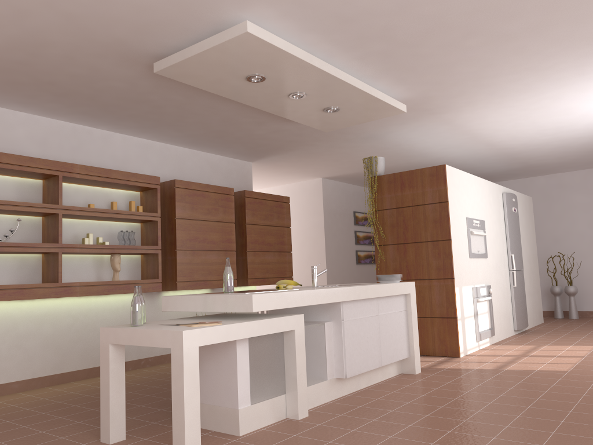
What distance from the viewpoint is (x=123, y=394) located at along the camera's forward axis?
9.75 ft

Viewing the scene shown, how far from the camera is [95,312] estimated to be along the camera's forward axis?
5079mm

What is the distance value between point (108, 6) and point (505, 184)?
8.31 meters

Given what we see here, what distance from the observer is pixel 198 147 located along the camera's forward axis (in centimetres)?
622

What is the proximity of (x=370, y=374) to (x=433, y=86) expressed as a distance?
252 cm

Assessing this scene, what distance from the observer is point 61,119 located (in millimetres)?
4965

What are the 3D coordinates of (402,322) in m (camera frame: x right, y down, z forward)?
(0.91, 0.86, 4.43)

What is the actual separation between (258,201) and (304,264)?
230 cm

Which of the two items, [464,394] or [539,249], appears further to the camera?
[539,249]

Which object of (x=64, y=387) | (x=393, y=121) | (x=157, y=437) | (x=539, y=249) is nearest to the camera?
(x=157, y=437)

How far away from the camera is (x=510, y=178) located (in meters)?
9.32

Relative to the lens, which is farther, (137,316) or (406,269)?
(406,269)

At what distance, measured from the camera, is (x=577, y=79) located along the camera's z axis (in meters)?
4.49

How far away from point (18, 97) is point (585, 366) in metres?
5.39

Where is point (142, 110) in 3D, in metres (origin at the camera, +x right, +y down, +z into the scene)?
(-1.44, -1.05, 4.80)

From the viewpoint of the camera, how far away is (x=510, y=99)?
495cm

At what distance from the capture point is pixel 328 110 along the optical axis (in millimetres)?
4606

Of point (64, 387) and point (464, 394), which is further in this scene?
point (64, 387)

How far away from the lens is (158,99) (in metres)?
4.53

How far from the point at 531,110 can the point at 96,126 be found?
176 inches

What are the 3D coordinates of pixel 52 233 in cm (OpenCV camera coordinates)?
(-217, 10, 456)

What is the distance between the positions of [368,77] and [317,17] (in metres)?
1.12

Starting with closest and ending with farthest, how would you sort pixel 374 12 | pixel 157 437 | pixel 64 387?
pixel 157 437 → pixel 374 12 → pixel 64 387
